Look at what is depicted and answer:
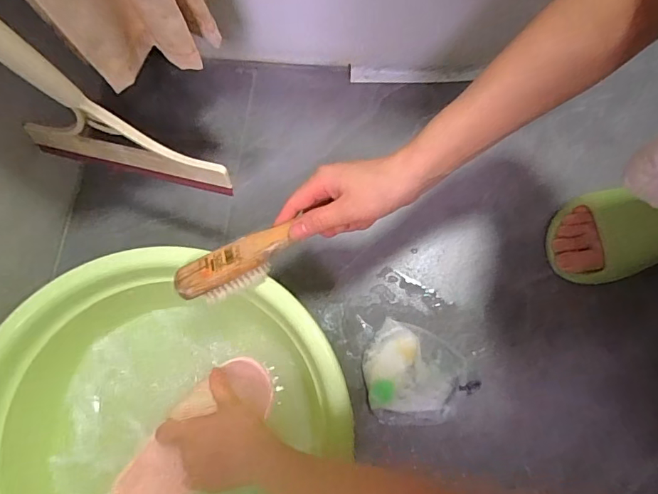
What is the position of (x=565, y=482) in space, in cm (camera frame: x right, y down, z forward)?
(28.2, 28.1, 53.5)

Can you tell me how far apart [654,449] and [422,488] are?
40.5 cm

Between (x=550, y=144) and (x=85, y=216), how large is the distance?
2.086 ft

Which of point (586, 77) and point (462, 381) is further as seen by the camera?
point (462, 381)

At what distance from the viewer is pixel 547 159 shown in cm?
62.7

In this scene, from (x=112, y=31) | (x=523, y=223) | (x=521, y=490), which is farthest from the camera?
(x=523, y=223)

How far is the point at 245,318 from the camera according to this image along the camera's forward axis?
22.66 inches

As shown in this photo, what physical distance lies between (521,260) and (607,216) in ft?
0.388

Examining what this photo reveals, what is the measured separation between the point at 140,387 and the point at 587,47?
1.801 ft

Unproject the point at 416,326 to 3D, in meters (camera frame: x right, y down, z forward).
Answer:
(0.111, 0.100, 0.576)

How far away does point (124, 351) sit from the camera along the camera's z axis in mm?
546

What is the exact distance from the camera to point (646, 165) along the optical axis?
33.2cm

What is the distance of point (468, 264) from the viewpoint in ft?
1.959

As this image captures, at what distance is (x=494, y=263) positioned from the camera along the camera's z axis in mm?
597

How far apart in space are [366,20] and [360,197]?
0.966 ft

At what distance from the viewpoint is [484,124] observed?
38.0cm

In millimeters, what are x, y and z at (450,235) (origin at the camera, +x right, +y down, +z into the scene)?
(162, -15, 607)

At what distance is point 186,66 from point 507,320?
1.541ft

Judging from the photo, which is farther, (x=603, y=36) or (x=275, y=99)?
(x=275, y=99)

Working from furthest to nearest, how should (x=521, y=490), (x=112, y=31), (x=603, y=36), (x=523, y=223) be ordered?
(x=523, y=223), (x=521, y=490), (x=112, y=31), (x=603, y=36)

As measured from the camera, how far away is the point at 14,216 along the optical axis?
55.0 cm

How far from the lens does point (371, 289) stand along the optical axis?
59.5cm

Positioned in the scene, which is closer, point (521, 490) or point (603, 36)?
point (603, 36)
